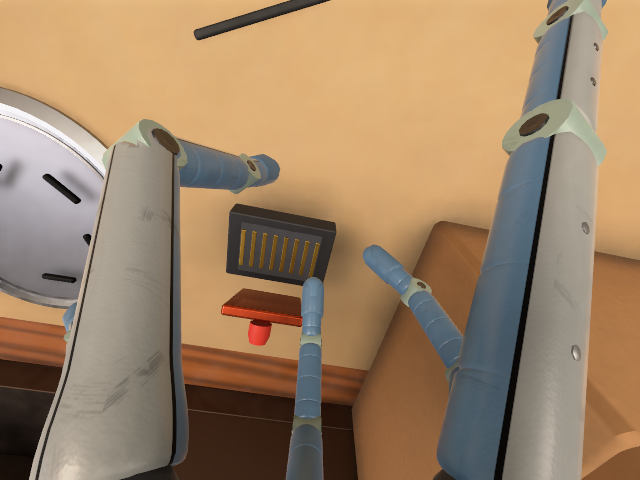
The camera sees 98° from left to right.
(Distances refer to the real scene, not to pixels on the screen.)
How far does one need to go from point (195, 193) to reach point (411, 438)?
32.9 cm

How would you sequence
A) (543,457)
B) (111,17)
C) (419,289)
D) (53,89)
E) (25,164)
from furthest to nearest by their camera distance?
1. (25,164)
2. (53,89)
3. (111,17)
4. (419,289)
5. (543,457)

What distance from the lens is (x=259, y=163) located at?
129 mm

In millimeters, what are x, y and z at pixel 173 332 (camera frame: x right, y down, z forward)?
(-24, 15, 45)

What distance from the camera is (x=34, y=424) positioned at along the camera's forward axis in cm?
43.8

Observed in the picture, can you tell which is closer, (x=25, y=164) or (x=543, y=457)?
(x=543, y=457)

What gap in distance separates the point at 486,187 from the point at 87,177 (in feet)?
1.326

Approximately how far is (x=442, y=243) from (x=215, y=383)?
410mm

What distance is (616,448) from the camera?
11.7 centimetres

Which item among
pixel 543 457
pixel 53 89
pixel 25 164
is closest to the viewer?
pixel 543 457

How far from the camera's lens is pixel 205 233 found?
0.313 m

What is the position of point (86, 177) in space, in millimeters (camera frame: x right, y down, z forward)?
(-233, -62, 275)

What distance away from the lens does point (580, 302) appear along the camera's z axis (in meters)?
0.041

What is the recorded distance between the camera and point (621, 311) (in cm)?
20.3

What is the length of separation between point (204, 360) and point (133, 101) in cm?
35.5

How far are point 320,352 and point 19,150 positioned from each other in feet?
1.114

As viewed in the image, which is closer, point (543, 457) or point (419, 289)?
point (543, 457)

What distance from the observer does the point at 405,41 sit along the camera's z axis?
228 millimetres

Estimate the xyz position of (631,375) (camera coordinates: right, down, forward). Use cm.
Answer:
(16.2, 7.0, 14.3)

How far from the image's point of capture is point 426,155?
0.887 feet

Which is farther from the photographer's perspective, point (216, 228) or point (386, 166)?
point (216, 228)

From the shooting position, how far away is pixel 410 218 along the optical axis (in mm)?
302

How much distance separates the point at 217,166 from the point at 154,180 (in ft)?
0.110
